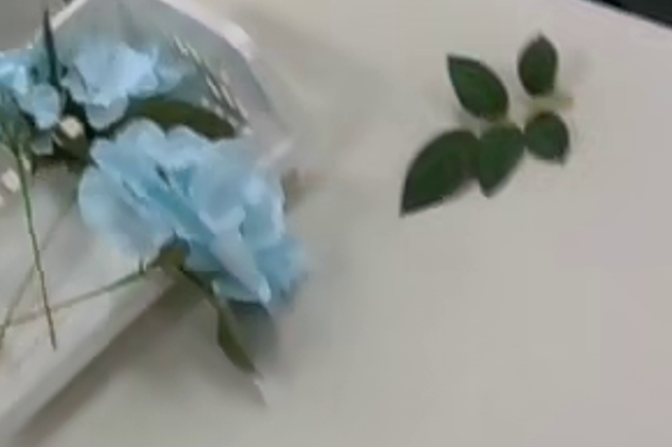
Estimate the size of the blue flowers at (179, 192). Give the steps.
Real size ≈ 16.2 cm
Edges: (93, 145), (302, 261)
Size in pixels = √((302 − 93)² + (261 − 145)²) = 239 px
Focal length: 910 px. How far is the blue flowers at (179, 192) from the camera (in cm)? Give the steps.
Distance = focal length × real size ÷ size in pixels = 910 × 16.2 ÷ 239 = 61.7 cm
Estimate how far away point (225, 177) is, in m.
0.608
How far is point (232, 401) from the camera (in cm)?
61.9
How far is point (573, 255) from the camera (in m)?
0.559
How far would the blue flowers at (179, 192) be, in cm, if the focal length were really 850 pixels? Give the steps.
Distance = focal length × real size ÷ size in pixels = 850 × 16.2 ÷ 239 = 57.6 cm
